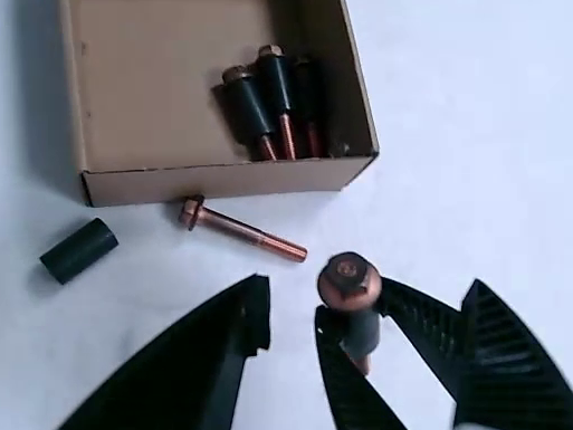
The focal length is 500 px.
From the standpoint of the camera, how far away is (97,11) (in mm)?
319

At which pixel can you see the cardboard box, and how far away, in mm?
(151, 74), 316 mm

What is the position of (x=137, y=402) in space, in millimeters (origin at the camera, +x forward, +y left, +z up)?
(86, 25, -32)

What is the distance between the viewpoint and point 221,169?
0.262 meters

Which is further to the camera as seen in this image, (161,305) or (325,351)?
(161,305)

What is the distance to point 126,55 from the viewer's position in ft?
1.035

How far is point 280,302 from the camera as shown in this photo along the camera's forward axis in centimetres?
29.3

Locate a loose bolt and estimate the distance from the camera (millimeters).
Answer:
(246,230), 293 millimeters

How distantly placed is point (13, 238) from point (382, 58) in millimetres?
271

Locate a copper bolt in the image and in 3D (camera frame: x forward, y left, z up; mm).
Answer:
[347, 283], at (166, -20, -23)

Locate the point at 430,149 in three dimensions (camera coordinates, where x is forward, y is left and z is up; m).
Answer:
(0.359, -0.103, 0.047)

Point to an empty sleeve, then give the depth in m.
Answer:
(79, 250), 0.258 m

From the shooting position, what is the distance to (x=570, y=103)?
40.9 cm

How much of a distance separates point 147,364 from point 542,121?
389mm

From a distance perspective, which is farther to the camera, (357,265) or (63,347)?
(63,347)

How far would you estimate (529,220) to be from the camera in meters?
0.360

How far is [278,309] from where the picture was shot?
0.291m

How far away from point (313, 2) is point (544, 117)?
0.205 metres

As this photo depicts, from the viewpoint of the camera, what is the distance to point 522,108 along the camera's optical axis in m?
0.394

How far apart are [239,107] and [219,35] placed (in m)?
0.063

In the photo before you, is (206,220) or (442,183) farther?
(442,183)
